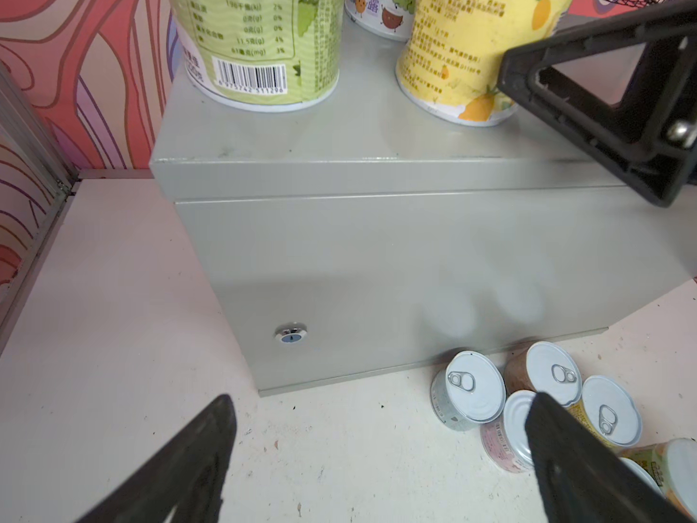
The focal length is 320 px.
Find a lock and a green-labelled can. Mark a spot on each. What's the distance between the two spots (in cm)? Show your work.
Lock: pixel (290, 333), depth ≈ 26.4 cm
Green-labelled can: pixel (255, 5), depth ≈ 11.6 cm
Gap in the image plane ≈ 15.8 cm
Depth gap = 26.4 − 11.6 = 14.8 cm
Distance = √(gap in the image plane² + depth gap²) = √(15.8² + 14.8²) = 21.6 cm
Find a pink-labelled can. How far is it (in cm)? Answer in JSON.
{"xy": [504, 436], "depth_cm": 36.1}
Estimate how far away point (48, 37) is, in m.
0.417
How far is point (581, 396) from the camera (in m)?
0.400
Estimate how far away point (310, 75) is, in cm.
14.5
